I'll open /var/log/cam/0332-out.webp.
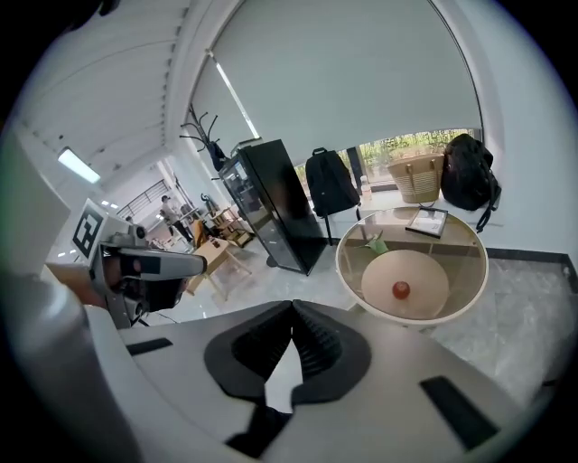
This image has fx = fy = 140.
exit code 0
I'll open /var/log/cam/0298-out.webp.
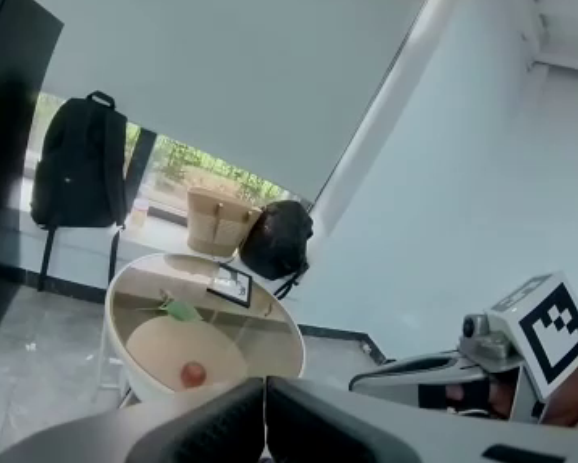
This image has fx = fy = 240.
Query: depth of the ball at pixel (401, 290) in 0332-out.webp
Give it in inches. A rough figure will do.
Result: 18 inches
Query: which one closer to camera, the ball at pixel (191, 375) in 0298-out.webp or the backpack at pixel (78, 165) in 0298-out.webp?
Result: the ball
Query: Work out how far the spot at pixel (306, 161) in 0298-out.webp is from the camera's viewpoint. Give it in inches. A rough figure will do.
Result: 54 inches
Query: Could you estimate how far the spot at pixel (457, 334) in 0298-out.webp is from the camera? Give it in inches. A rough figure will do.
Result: 62 inches
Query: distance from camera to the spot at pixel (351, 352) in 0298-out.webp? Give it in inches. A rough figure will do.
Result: 71 inches
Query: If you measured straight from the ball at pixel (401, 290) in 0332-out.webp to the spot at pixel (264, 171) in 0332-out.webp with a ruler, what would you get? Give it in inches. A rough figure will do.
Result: 40 inches
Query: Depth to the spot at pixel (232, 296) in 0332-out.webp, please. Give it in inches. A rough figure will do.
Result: 58 inches
